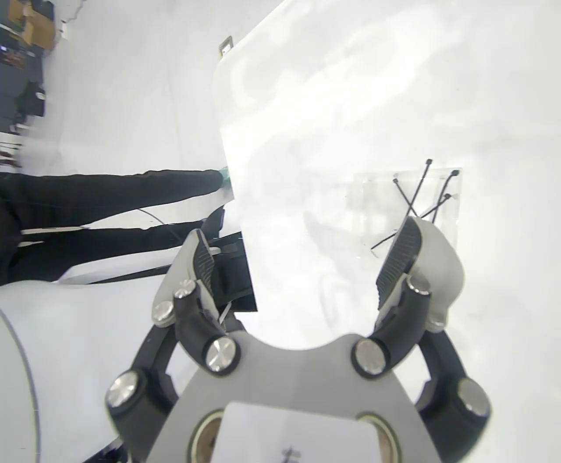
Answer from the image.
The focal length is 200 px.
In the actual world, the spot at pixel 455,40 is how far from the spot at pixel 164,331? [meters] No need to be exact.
0.33 meters
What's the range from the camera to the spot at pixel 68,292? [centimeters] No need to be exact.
22 centimeters
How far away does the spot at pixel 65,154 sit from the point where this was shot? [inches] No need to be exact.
98 inches
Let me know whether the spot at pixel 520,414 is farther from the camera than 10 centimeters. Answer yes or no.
Yes
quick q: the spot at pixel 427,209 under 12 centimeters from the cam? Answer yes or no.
No
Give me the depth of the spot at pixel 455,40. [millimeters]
196 millimeters
